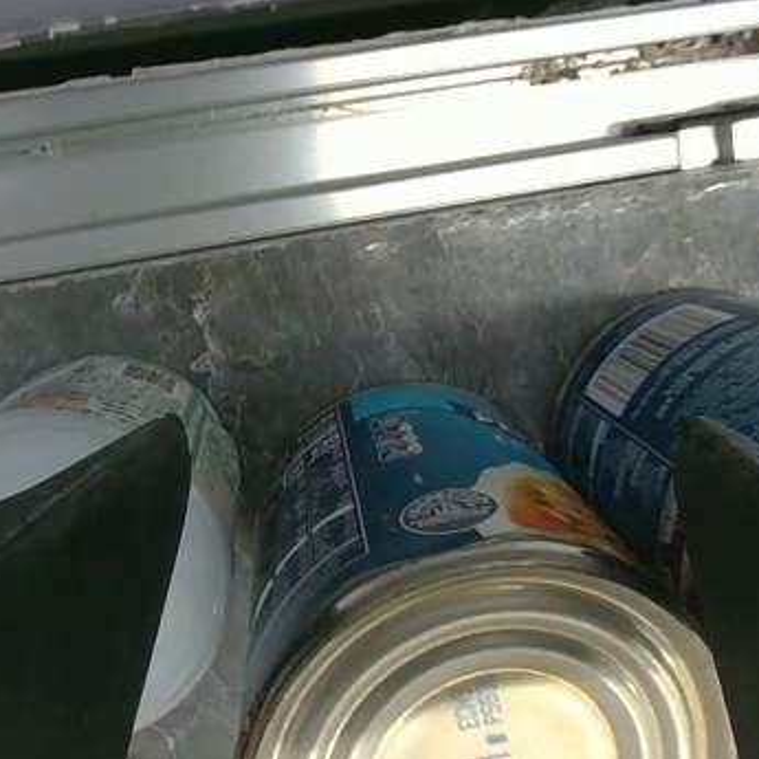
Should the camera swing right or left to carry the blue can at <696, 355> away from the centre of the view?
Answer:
left
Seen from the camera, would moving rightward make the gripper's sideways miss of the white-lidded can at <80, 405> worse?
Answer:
yes
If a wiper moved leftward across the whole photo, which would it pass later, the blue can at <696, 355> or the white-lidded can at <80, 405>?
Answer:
the white-lidded can
